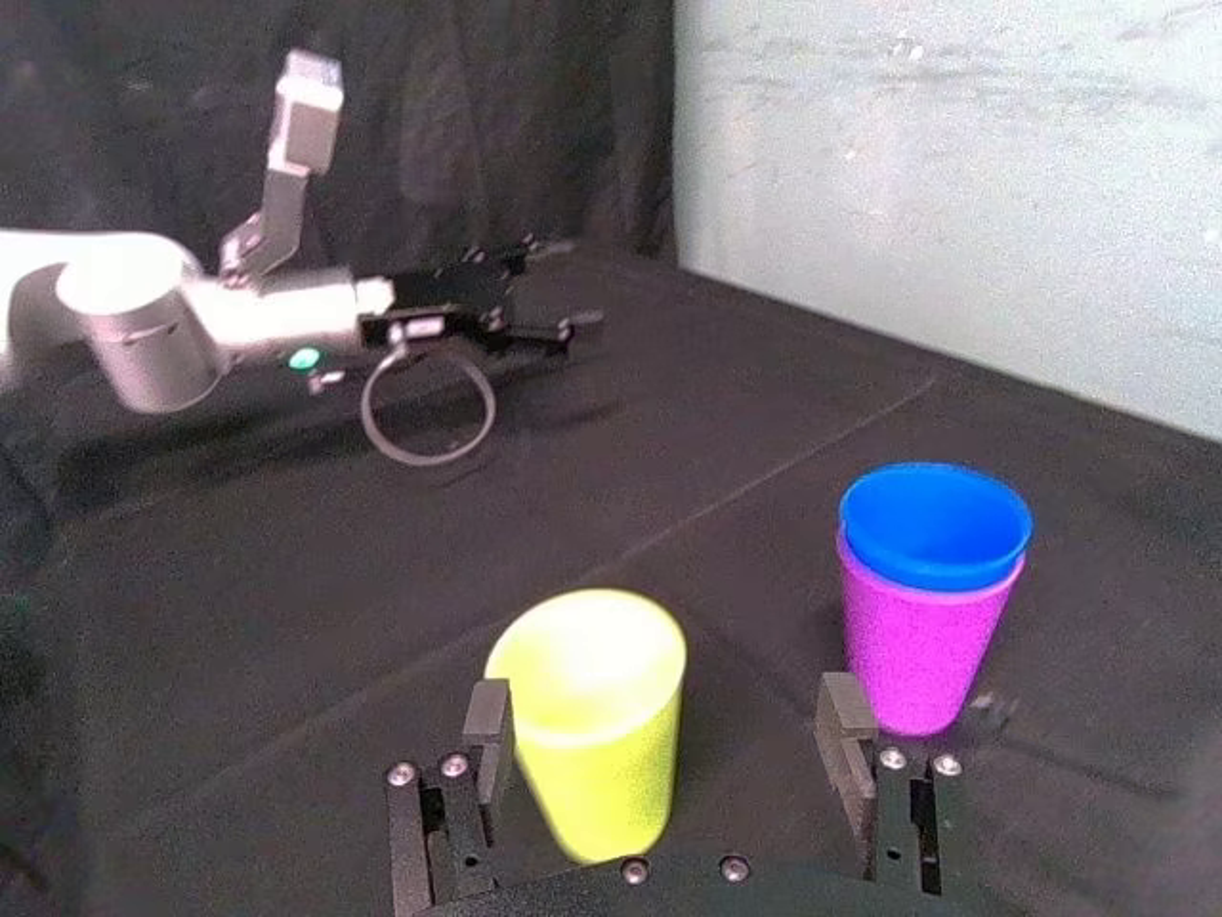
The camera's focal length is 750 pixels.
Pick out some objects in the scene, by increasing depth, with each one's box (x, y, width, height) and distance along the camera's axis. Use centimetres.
- purple cup: [836, 529, 189, 208], 26.9 cm
- yellow cup: [485, 588, 200, 276], 27.3 cm
- blue cup: [840, 462, 193, 130], 30.4 cm

